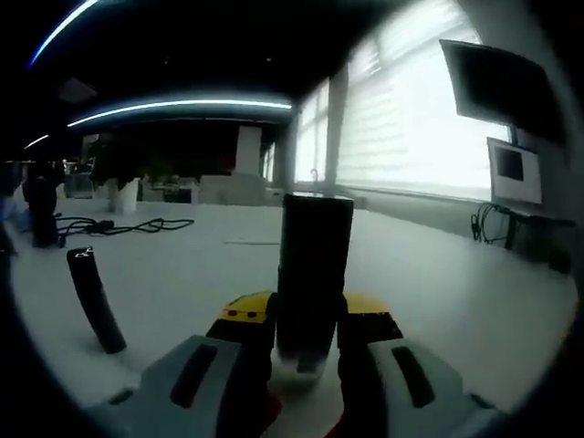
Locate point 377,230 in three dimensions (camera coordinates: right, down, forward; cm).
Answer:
(25.3, 6.4, 58.6)

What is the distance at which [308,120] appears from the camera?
300.0cm

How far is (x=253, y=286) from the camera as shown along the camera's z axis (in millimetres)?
225

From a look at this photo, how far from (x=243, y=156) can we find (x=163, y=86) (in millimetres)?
2989

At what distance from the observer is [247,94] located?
117.72 inches

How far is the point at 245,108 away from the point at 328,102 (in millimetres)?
1915

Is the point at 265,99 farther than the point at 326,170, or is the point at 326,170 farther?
the point at 265,99

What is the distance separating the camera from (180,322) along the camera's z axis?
0.442 ft

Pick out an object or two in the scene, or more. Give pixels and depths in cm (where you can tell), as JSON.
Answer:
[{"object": "cosmetic bottle", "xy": [312, 274], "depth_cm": 8.2}, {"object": "long white worktop", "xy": [474, 292]}, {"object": "slim dark tube", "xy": [94, 299]}]

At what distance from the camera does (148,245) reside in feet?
0.985

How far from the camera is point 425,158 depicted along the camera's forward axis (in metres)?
1.026

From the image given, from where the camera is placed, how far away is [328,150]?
2.407 meters

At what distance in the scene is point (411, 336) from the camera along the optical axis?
13.1 cm

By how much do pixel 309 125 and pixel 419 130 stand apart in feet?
7.162

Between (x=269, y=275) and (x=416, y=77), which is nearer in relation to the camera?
(x=269, y=275)

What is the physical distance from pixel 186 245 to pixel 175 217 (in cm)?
31.1

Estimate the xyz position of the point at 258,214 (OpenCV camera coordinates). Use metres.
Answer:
(-0.156, 0.016, 0.740)

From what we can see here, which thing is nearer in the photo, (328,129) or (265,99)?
(328,129)
